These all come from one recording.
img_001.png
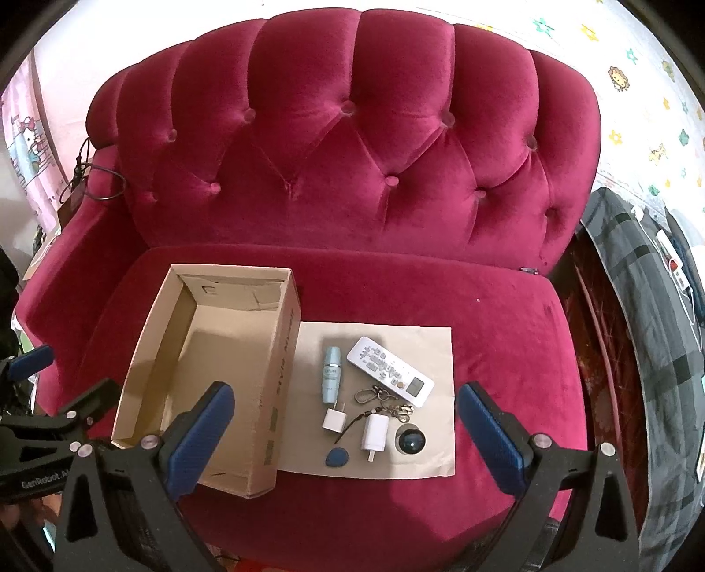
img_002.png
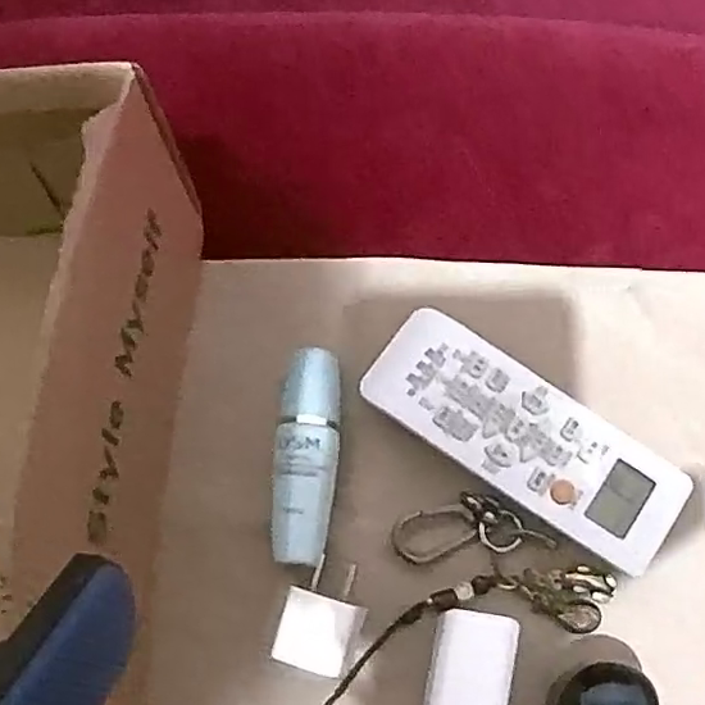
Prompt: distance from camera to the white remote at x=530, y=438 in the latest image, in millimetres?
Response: I'd say 295 mm.

